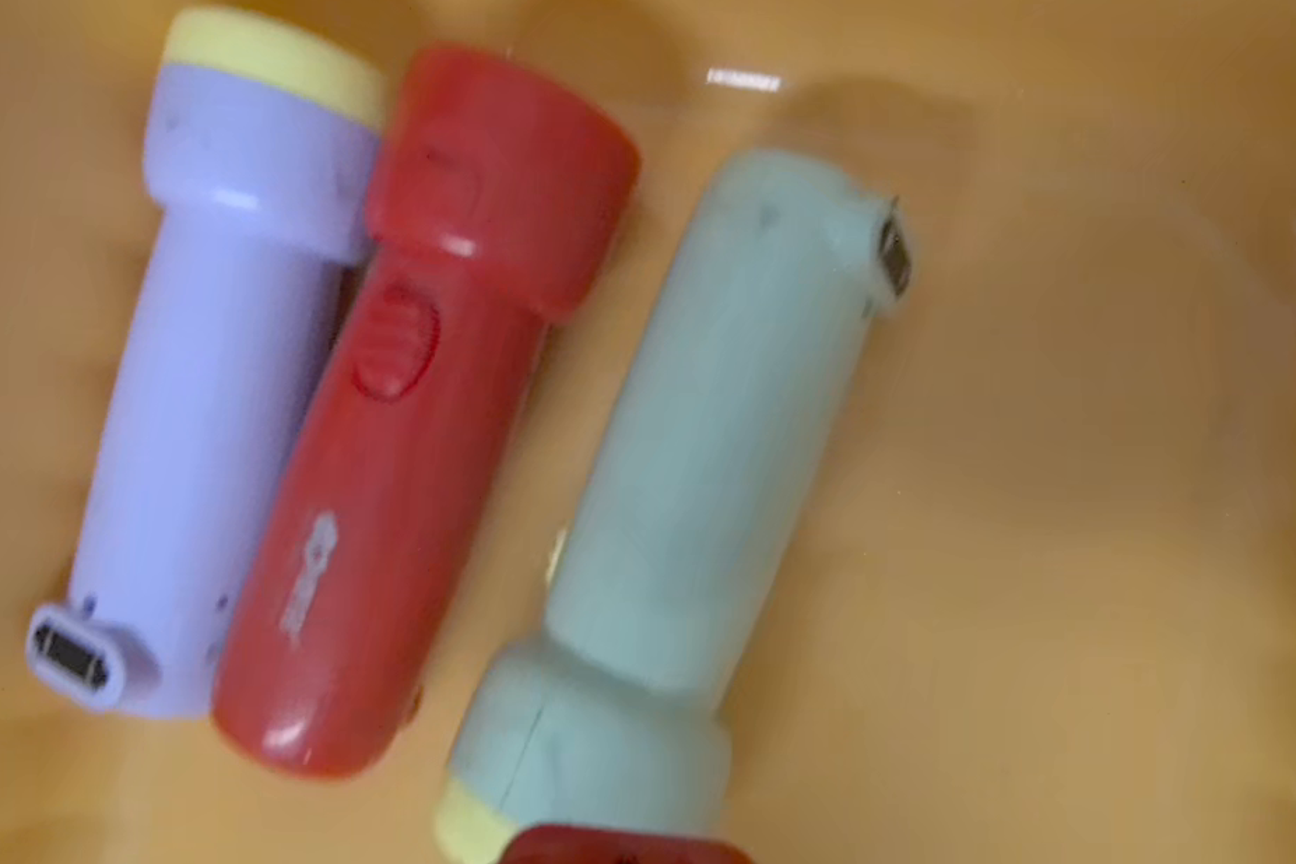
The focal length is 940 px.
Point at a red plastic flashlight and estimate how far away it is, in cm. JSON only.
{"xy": [502, 162], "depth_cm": 16.0}
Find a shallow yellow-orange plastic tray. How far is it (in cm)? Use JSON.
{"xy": [1277, 680], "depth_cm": 17.0}
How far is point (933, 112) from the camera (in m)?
0.184
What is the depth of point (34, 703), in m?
0.191
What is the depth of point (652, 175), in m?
0.198
